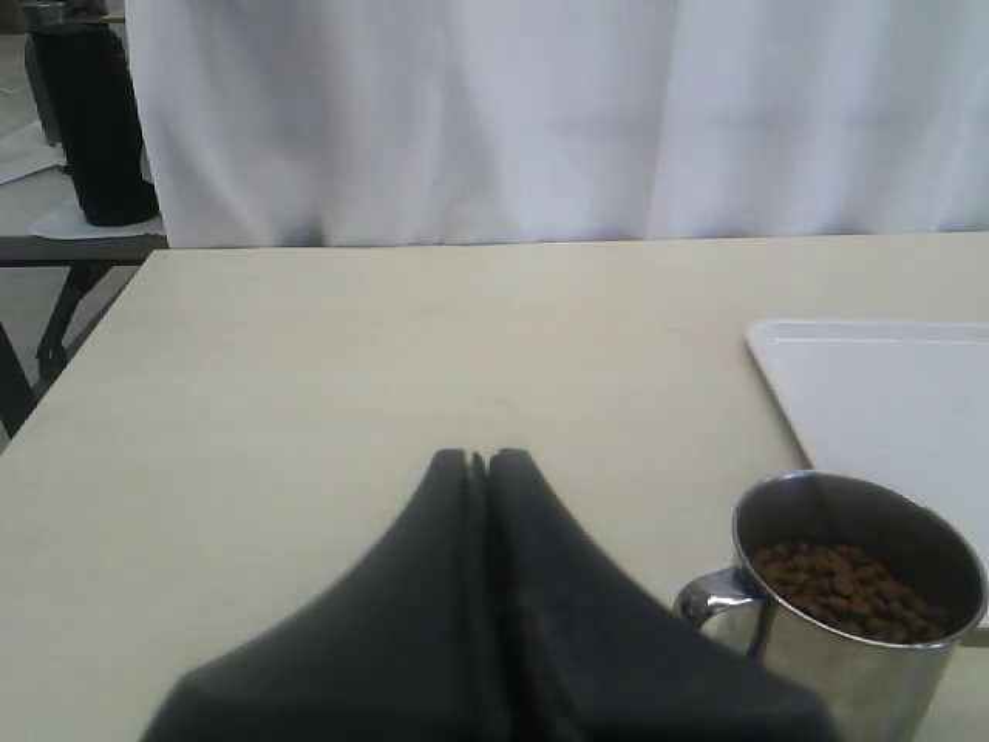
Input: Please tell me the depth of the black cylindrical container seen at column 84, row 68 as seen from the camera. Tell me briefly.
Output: 66.7 cm or so.
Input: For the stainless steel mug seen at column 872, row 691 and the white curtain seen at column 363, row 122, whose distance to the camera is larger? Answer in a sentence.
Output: My answer is the white curtain.
